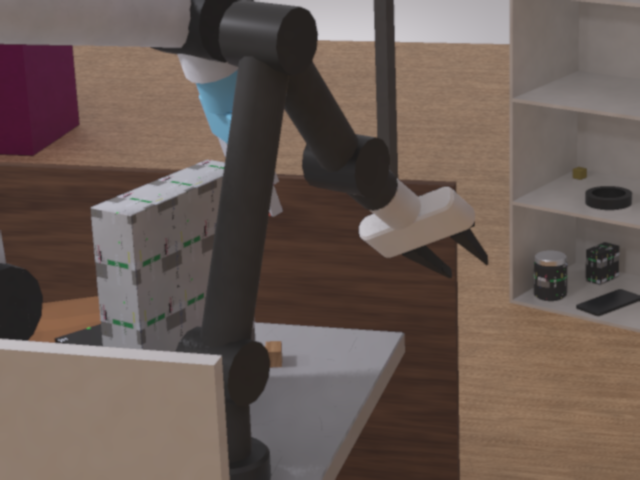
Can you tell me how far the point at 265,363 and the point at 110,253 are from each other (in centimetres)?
21.1

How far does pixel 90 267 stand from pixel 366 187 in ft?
2.679

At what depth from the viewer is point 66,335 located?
207.9cm

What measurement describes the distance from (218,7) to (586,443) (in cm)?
153.0

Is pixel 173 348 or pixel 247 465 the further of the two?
pixel 173 348

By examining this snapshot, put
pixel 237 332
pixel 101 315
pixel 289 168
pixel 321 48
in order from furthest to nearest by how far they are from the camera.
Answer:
pixel 321 48 → pixel 289 168 → pixel 101 315 → pixel 237 332

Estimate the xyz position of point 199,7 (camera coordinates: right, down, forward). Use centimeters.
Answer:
(-13.7, -26.5, 187.1)

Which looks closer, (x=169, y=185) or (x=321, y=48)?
(x=169, y=185)

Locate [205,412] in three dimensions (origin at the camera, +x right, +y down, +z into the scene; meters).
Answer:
(-0.095, 0.144, 1.368)

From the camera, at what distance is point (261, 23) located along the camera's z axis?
5.388 feet

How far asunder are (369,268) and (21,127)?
2.877 metres

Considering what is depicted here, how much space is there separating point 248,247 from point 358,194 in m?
0.223

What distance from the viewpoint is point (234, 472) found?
1702mm

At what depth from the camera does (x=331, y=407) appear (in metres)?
1.917

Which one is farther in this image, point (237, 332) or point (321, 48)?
point (321, 48)

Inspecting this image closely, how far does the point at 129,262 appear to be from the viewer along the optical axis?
5.743 ft

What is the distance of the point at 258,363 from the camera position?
1.697 metres

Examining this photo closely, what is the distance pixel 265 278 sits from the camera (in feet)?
8.137

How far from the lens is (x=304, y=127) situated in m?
1.774

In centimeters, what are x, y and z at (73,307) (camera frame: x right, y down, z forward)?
(-33.8, 9.3, 224.9)

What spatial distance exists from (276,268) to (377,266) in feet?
0.515

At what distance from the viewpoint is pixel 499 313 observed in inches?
147.87

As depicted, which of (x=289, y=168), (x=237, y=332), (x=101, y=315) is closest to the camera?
(x=237, y=332)
